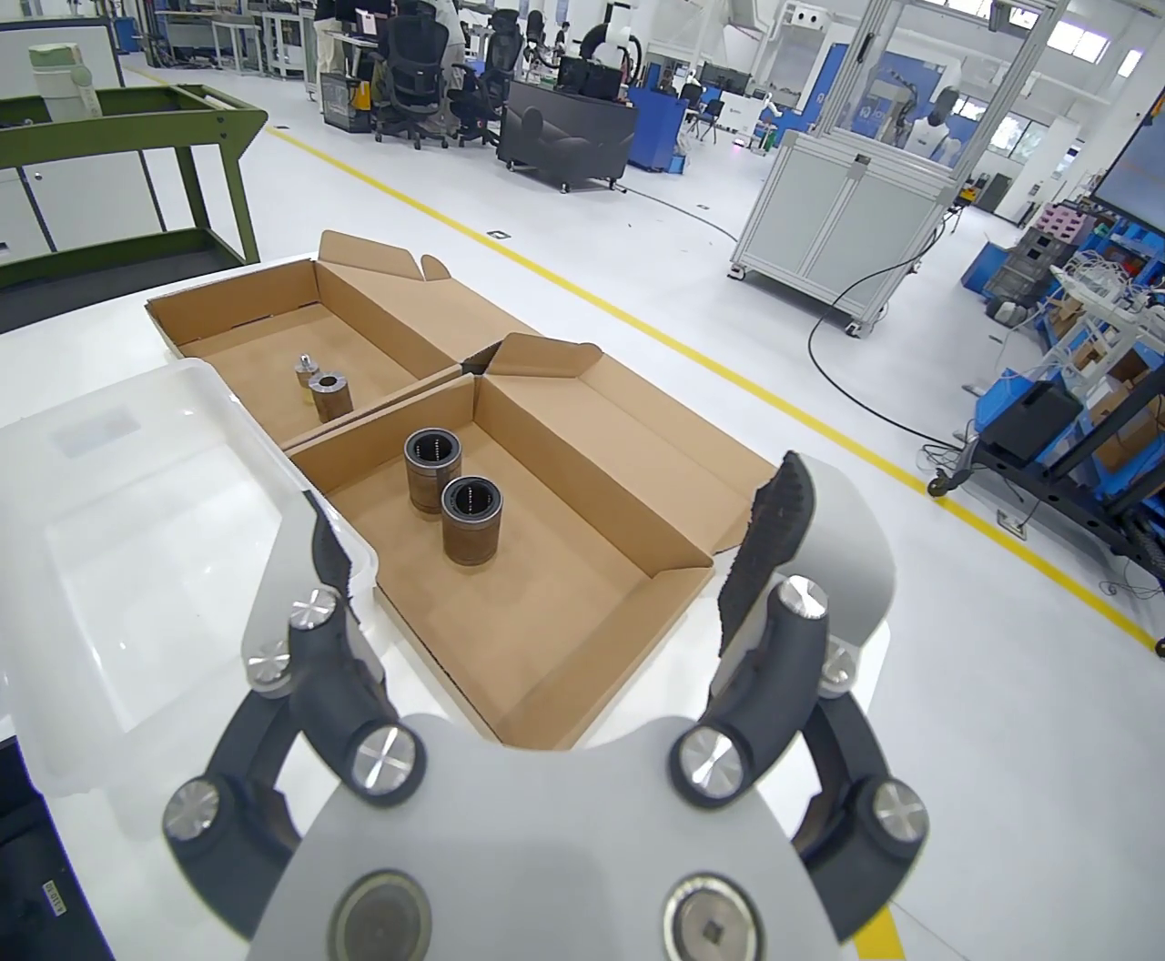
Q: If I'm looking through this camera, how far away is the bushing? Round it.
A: 46cm
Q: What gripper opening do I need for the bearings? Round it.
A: 5cm
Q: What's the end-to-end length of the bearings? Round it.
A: 9cm
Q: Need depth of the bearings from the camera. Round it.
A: 39cm
